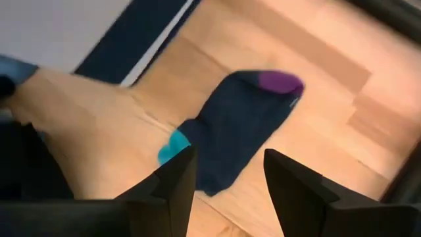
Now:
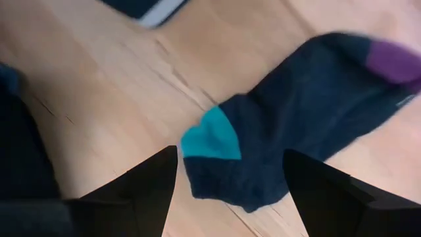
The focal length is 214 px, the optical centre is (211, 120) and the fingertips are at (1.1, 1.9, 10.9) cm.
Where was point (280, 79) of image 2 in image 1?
[213, 104]
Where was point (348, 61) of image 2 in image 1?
[249, 86]
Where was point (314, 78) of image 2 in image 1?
[232, 100]
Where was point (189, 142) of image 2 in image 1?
[162, 155]
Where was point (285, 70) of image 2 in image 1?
[215, 97]
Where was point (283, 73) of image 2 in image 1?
[215, 99]
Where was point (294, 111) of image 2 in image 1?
[225, 123]
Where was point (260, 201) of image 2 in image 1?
[217, 188]
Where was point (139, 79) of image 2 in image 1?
[125, 122]
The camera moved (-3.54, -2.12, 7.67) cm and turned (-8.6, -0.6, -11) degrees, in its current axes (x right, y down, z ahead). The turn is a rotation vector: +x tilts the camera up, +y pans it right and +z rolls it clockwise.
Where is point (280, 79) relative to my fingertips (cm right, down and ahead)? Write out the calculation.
In image 1: (213, 104)
Lens distortion: small
With the camera's turn undone = (213, 104) rotated by (8.6, 0.6, 11) degrees = (222, 72)
Parallax in x = 222 - 280 = -58 px
Pixels from centre = 222 - 211 = 11 px
Depth = (focal length * move right - pixels from centre * move ahead) / parallax = (214 * (-3.54) - 11 * 7.67) / (-58) = (-757.56 - 84.37) / (-58) = -841.93 / (-58) = 14.5 cm
Right of the camera = (x - centre x) * depth / focal length = (280 - 211) * 14.5 / 214 = 4.7 cm
Down from the camera = (y - centre y) * depth / focal length = (79 - 120) * 14.5 / 214 = -2.8 cm
Offset = (right, down, depth) - fingertips = (4.7, -2.8, 14.5) - (1.1, 1.9, 10.9) = (3.6, -4.7, 3.6) cm
Between the fingers? no
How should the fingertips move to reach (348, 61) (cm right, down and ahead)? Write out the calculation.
In image 1: (249, 86)
Lens distortion: small
With the camera's turn undone = (249, 86) rotated by (8.6, 0.6, 11) degrees = (262, 61)
Parallax in x = 262 - 348 = -86 px
Pixels from centre = 262 - 211 = 51 px
Depth = (focal length * move right - pixels from centre * move ahead) / parallax = (214 * (-3.54) - 51 * 7.67) / (-86) = (-757.56 - 391.17) / (-86) = -1148.73 / (-86) = 13.4 cm
Right of the camera = (x - centre x) * depth / focal length = (348 - 211) * 13.4 / 214 = 8.6 cm
Down from the camera = (y - centre y) * depth / focal length = (61 - 120) * 13.4 / 214 = -3.7 cm
Offset = (right, down, depth) - fingertips = (8.6, -3.7, 13.4) - (1.1, 1.9, 10.9) = (7.5, -5.6, 2.5) cm
Between the fingers? no
